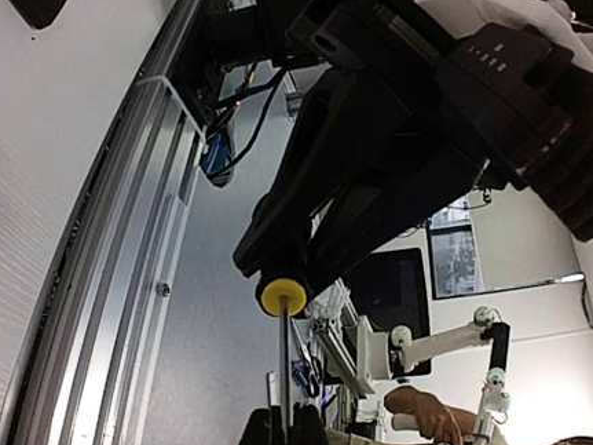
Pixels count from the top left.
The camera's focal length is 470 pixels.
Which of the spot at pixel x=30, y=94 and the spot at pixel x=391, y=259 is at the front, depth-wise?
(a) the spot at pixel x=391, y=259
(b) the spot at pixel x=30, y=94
(b)
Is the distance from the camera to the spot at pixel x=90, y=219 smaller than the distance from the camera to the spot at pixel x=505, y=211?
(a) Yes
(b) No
(a)
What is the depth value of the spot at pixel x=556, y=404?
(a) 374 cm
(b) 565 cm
(a)
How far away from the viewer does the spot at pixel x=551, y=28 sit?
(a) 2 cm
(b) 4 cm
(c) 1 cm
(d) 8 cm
(d)
